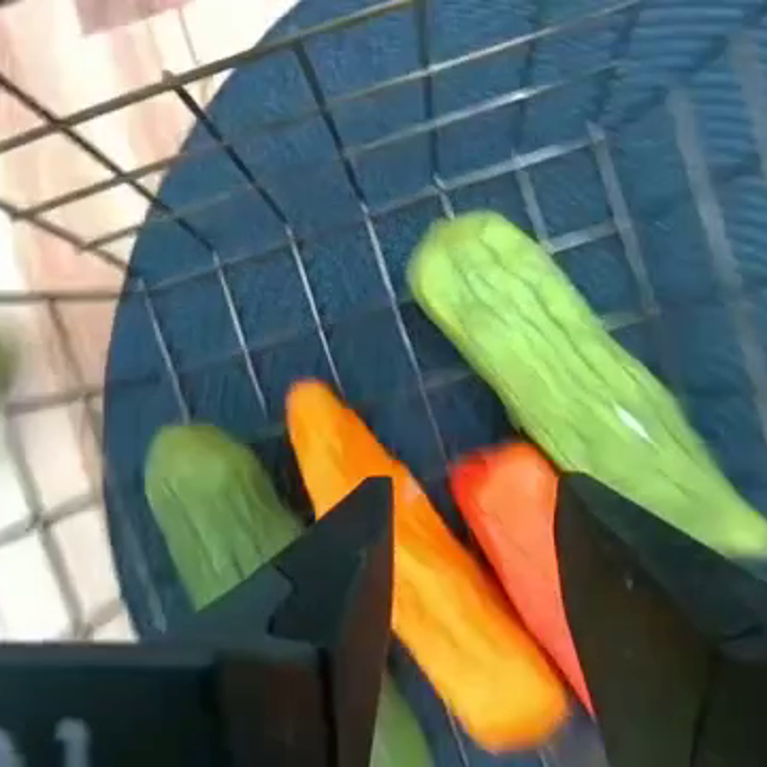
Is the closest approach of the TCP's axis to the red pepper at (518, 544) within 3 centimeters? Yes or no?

No.

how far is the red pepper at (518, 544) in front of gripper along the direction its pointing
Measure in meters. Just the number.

0.076

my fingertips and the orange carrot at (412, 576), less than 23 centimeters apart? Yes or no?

Yes.

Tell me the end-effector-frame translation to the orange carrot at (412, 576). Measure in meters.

left by 0.010, then down by 0.068, then forward by 0.075

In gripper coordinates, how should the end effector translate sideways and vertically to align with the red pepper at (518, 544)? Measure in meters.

right by 0.020, then down by 0.057

